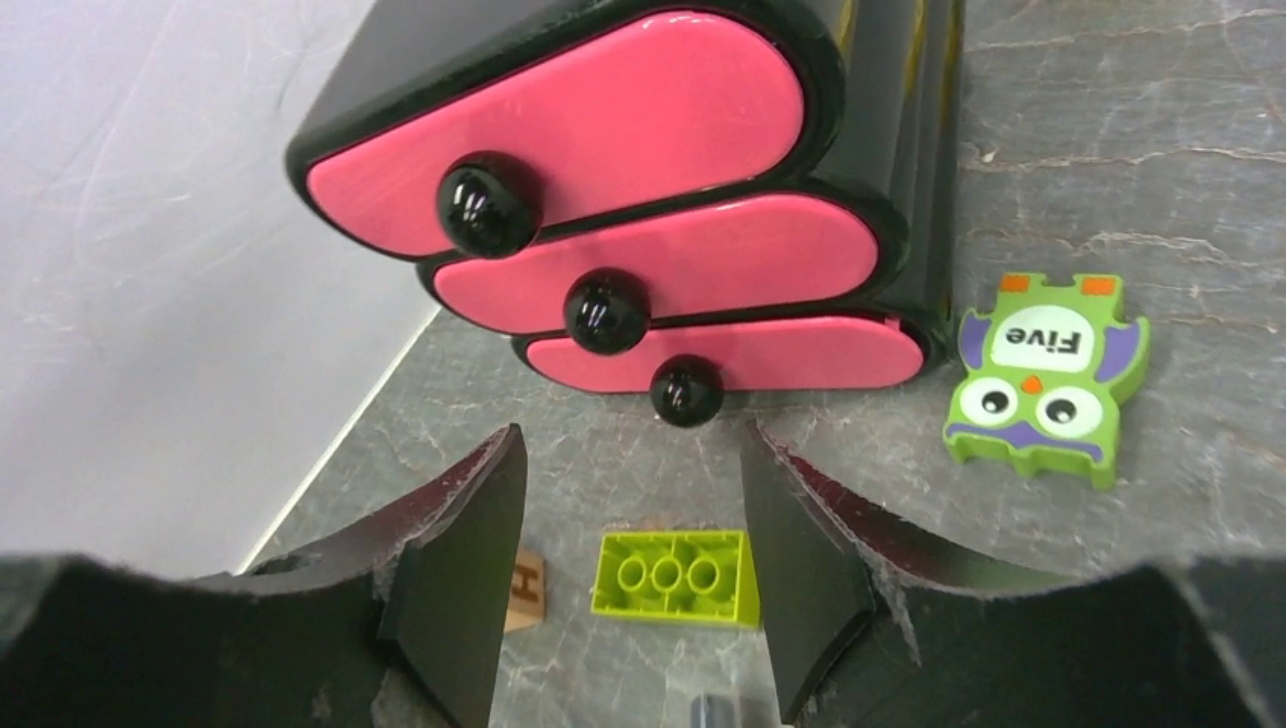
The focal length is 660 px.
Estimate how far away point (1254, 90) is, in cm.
23.7
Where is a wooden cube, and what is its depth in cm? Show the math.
Pixel: (523, 615)
Edges: (523, 626), (534, 554)
Size in the image = √((534 − 523)² + (626 − 554)²) = 73 px
True size ≈ 3.2 cm
Depth = focal length × true size ÷ size in the image = 660 × 3.2 ÷ 73 = 28.9 cm
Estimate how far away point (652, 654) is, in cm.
26.0
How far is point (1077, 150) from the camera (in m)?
0.263
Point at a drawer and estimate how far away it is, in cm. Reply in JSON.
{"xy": [769, 249], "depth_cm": 19.5}
